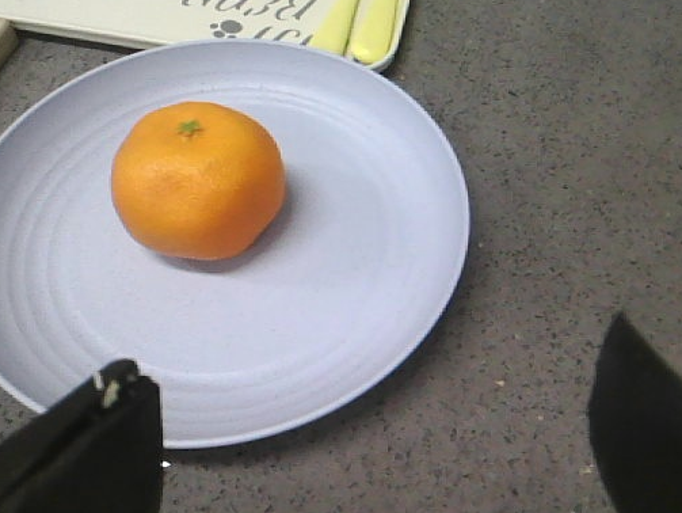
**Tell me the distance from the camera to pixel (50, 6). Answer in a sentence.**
It's roughly 42.2 cm from the lens.

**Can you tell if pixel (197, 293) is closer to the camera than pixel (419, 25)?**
yes

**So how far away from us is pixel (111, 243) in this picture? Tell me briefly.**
32.4 cm.

